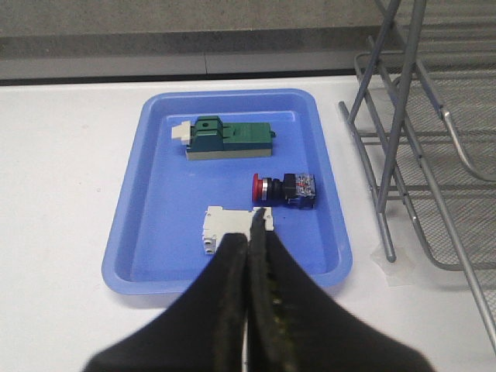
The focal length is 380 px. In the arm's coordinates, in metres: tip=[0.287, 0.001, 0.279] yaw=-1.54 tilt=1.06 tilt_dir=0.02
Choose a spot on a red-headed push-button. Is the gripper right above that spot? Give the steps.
Red-headed push-button: at (284, 188)
Where the gripper would land: below the image
Error right in the image ≈ 0.055 m
Error up in the image ≈ 0.228 m
Image right, in the arm's axes = (cos(yaw), sin(yaw)) = (cos(-1.54), sin(-1.54)) = (0.031, -1.000)
Image up, in the arm's axes = (-sin(yaw), cos(yaw)) = (1.000, 0.031)
Move = error right × image right + error up × image up = 0.055 × (0.031, -1.000) + 0.228 × (1.000, 0.031) = (0.230, -0.048) m
New position = tip + move = (0.287, 0.001) + (0.230, -0.048) = (0.517, -0.047) m
Distance to move = √(0.230² + (-0.048)²) = 0.235 m
Lined up (within 0.02 m)? 0.235 ≥ 0.02, so no
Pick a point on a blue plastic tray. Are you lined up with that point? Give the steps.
Blue plastic tray: at (146, 187)
Where the gripper would land: below the image
Error right in the image ≈ -0.117 m
Error up in the image ≈ 0.252 m
Image right, in the arm's axes = (cos(yaw), sin(yaw)) = (cos(-1.54), sin(-1.54)) = (0.031, -1.000)
Image up, in the arm's axes = (-sin(yaw), cos(yaw)) = (1.000, 0.031)
Move = error right × image right + error up × image up = -0.117 × (0.031, -1.000) + 0.252 × (1.000, 0.031) = (0.248, 0.125) m
New position = tip + move = (0.287, 0.001) + (0.248, 0.125) = (0.535, 0.126) m
Distance to move = √(0.248² + 0.125²) = 0.278 m
Lined up (within 0.02 m)? 0.278 ≥ 0.02, so no
